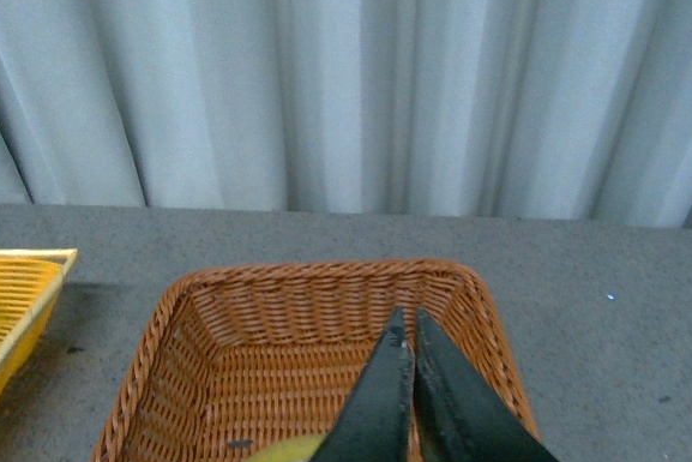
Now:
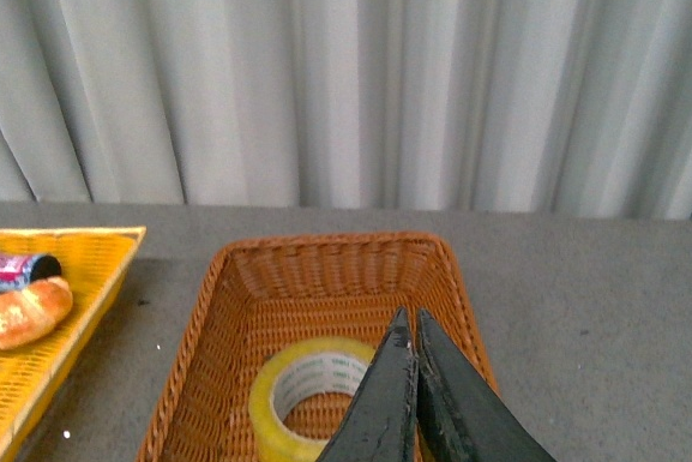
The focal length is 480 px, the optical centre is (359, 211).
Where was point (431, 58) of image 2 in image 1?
[455, 24]
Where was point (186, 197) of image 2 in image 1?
[147, 199]
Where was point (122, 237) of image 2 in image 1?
[47, 261]
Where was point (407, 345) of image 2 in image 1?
on the gripper
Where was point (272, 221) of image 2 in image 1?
[252, 230]
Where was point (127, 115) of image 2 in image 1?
[63, 98]
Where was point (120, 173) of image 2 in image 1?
[62, 170]
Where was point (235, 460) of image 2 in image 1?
out of view
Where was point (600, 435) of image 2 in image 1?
out of view
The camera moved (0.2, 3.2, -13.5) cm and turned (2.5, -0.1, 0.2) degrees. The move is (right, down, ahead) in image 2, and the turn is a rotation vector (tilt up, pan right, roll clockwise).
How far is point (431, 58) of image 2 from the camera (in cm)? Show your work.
Same point in image 1: (455, 24)
Lens distortion: small
Without the rotation = (455, 24) rotated by (-2.5, 0.1, -0.2) degrees = (454, 47)
Parallax in x = 454 - 431 = 23 px
Pixels from centre = 454 - 359 = 95 px
Depth = (focal length * move right - pixels from centre * move ahead) / parallax = (480 * 0.2 - 95 * (-13.5)) / 23 = (96 - (-1282.5)) / 23 = 1378.5 / 23 = 59.9 cm
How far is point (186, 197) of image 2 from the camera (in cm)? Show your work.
Same point in image 1: (147, 199)
Lens distortion: small
Without the rotation = (147, 199) rotated by (-2.5, 0.1, -0.2) degrees = (148, 221)
Parallax in x = 148 - 186 = -38 px
Pixels from centre = 148 - 359 = -211 px
Depth = (focal length * move right - pixels from centre * move ahead) / parallax = (480 * 0.2 - (-211) * (-13.5)) / (-38) = (96 - 2848.5) / (-38) = -2752.5 / (-38) = 72.4 cm
